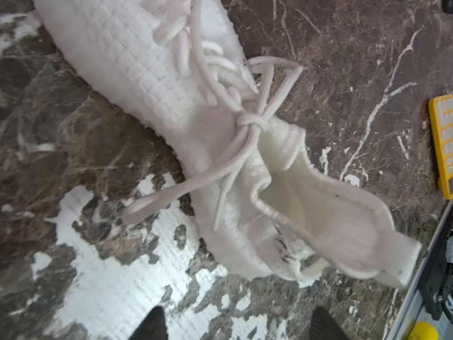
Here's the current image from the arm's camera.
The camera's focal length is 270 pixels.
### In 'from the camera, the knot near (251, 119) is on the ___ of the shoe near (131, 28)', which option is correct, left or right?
right

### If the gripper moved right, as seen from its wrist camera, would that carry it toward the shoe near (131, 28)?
no

